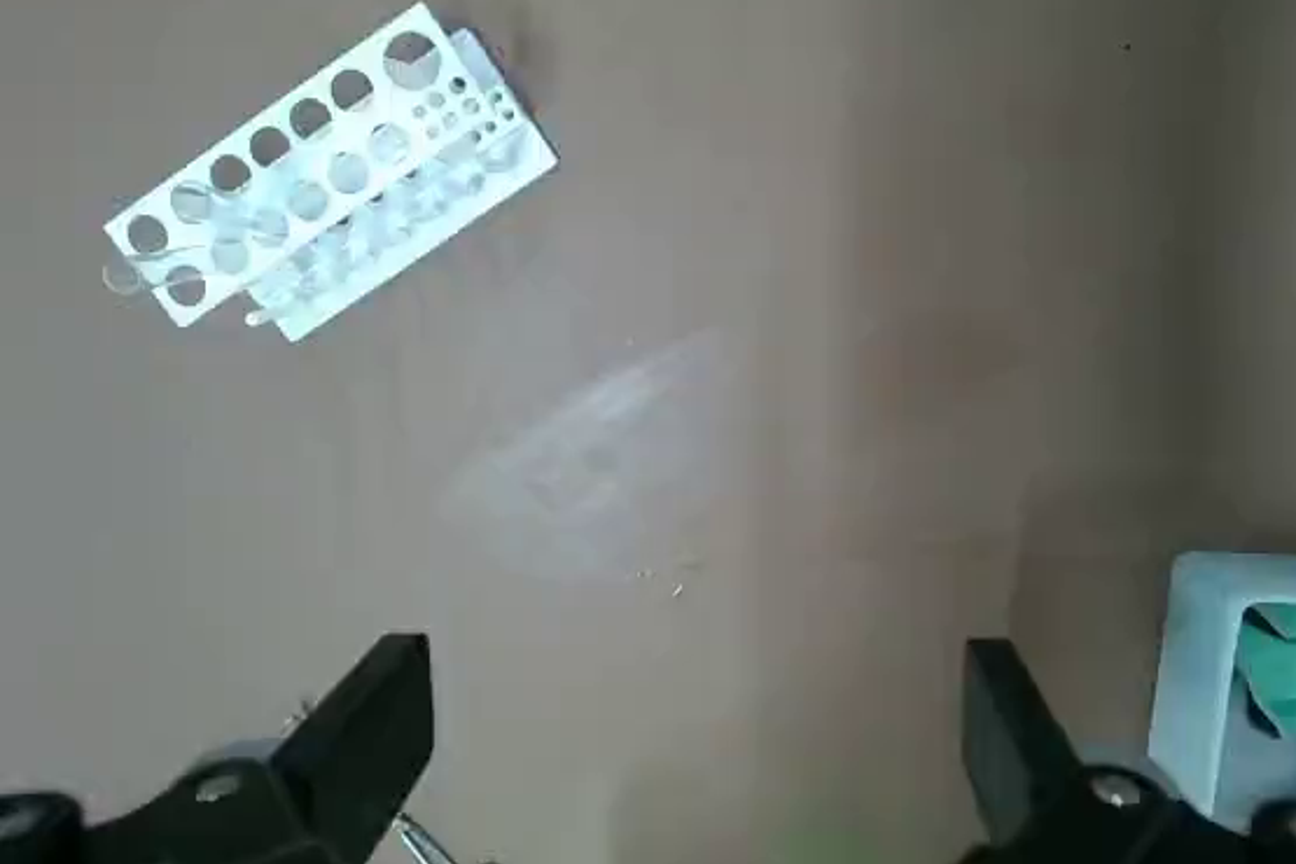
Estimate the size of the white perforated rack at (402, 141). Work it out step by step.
Real size ≈ 24.1 cm
Edges: (162, 306), (501, 74)
Size in the image = √((501 − 162)² + (306 − 74)²) = 411 px
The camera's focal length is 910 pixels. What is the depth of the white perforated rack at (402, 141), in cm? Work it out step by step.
Distance = focal length × real size ÷ size in the image = 910 × 24.1 ÷ 411 = 53.4 cm
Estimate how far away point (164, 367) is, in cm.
61.5
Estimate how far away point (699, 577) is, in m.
0.651
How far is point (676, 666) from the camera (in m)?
0.665
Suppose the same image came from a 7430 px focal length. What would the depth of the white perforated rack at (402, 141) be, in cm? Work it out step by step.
Distance = focal length × real size ÷ size in the image = 7430 × 24.1 ÷ 411 = 435.7 cm
